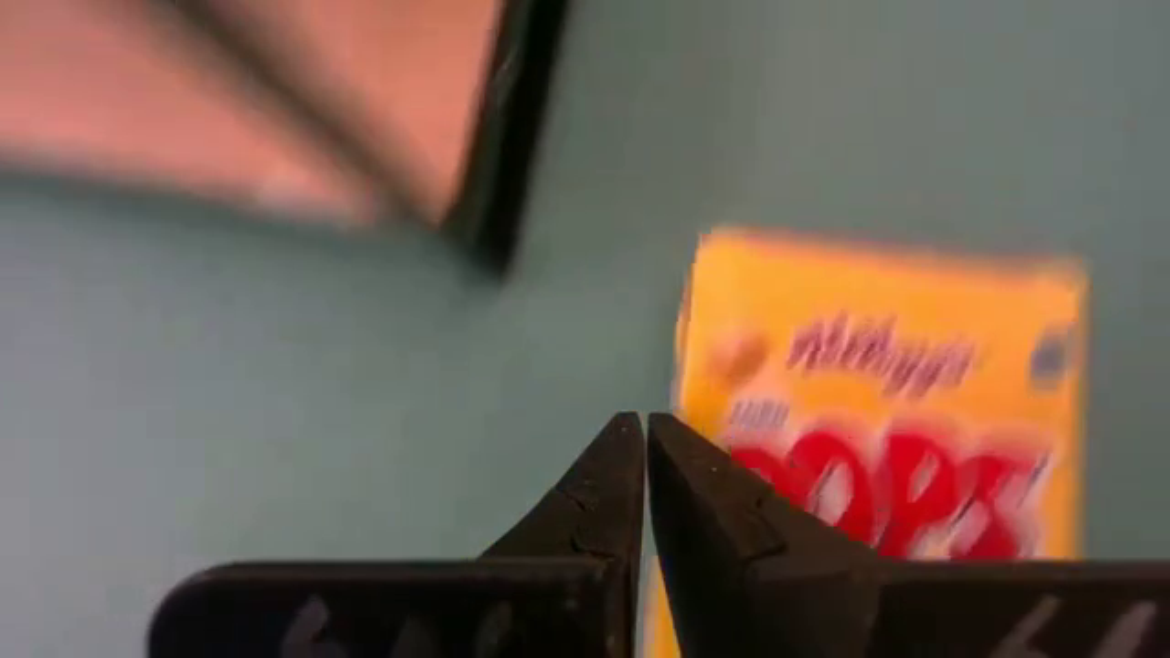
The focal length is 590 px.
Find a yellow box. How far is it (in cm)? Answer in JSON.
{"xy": [883, 364], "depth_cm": 10.4}
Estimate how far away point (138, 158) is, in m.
0.158
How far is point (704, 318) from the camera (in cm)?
10.7
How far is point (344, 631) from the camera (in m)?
0.036
